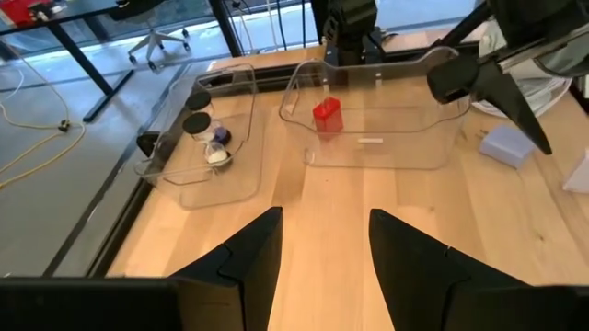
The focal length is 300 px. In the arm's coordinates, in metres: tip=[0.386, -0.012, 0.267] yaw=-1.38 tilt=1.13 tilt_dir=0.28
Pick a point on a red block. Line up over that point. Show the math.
Red block: pixel (328, 109)
Spot straight below the gripper: below the picture
Gap right in the picture ≈ 0.001 m
Gap up in the picture ≈ 0.359 m
Picture right, in the arm's axes = (cos(yaw), sin(yaw)) = (cos(-1.38), sin(-1.38)) = (0.190, -0.982)
Picture up, in the arm's axes = (-sin(yaw), cos(yaw)) = (0.982, 0.190)
Move = gap right × picture right + gap up × picture up = 0.001 × (0.190, -0.982) + 0.359 × (0.982, 0.190) = (0.353, 0.067) m
Target = tip + move = (0.386, -0.012) + (0.353, 0.067) = (0.739, 0.055) m
Distance to move = √(0.353² + 0.067²) = 0.359 m
Lined up to begin with (within 0.02 m)? 0.359 ≥ 0.02, so no
